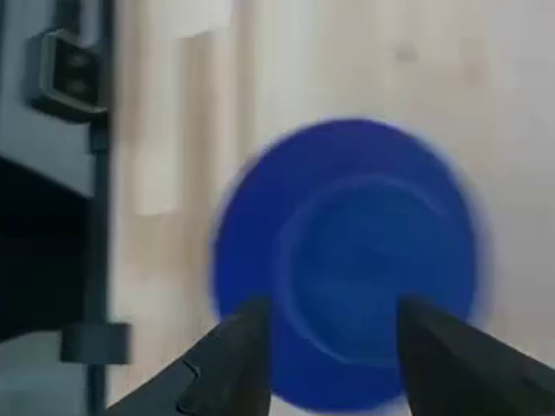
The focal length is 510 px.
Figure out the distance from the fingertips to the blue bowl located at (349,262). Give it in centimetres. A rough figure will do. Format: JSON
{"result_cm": 13}
